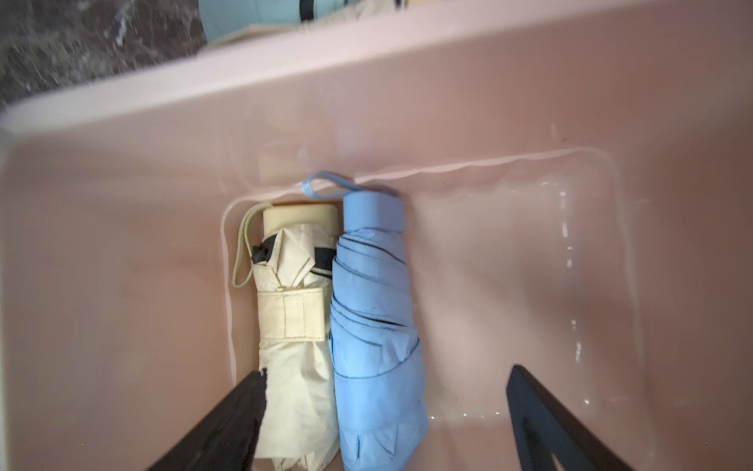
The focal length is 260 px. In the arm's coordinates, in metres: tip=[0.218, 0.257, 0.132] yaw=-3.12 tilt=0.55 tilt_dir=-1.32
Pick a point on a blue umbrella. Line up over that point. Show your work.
Blue umbrella: at (375, 344)
Going straight down, the gripper lands at: (397, 337)
Error right in the image ≈ -0.013 m
Error up in the image ≈ -0.003 m
Image right, in the arm's axes = (cos(yaw), sin(yaw)) = (cos(-3.12), sin(-3.12)) = (-1.000, -0.022)
Image up, in the arm's axes = (-sin(yaw), cos(yaw)) = (0.022, -1.000)
Move = error right * image right + error up * image up = -0.013 * (-1.000, -0.022) + (-0.003) * (0.022, -1.000) = (0.013, 0.003) m
Target = tip + move = (0.218, 0.257) + (0.013, 0.003) = (0.231, 0.260) m
Length of the move = sqrt(0.013^2 + 0.003^2) = 0.013 m
Lined up before the move (within 0.02 m)? 0.013 < 0.02, so yes
